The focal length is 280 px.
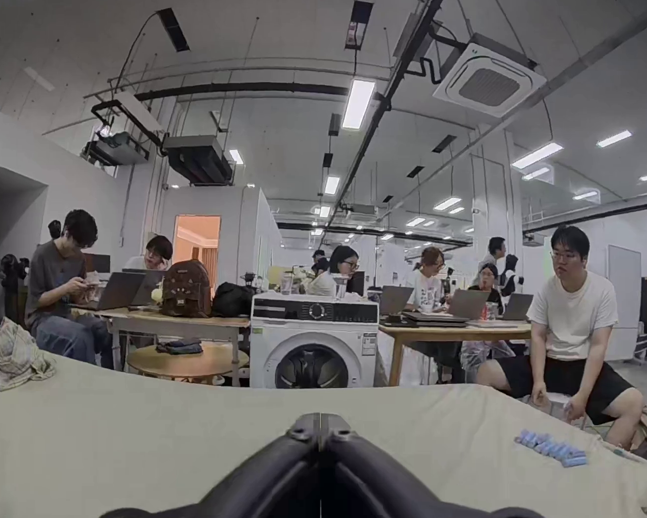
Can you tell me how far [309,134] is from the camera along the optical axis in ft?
22.935

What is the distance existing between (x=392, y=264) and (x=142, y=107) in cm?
688.0

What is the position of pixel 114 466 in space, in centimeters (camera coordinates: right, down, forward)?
(-36.1, 33.9, 29.8)

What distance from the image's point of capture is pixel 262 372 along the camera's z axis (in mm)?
1193

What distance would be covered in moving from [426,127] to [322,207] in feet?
11.813

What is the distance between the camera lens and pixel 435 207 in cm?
774.2

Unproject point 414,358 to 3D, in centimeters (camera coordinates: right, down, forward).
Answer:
(84.5, 90.1, 239.4)

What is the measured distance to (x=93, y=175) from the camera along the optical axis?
4250mm

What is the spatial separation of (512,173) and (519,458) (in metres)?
7.365

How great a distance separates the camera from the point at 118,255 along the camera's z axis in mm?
4973

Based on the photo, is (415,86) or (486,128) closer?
(415,86)

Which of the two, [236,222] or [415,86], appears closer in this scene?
[415,86]

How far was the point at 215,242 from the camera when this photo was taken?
20.017 ft

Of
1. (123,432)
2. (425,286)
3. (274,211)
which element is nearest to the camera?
(123,432)

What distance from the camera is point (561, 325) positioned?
1.030 meters

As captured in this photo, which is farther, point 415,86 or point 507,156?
point 507,156

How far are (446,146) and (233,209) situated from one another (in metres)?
5.849

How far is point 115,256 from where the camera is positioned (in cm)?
495.6

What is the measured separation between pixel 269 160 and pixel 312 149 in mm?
1221

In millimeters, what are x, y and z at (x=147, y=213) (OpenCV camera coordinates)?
(-3793, -1085, 5323)

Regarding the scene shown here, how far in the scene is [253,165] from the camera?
7.511m

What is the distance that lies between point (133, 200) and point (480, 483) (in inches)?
267.07

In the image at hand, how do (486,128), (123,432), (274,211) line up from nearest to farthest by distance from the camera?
(123,432) < (486,128) < (274,211)
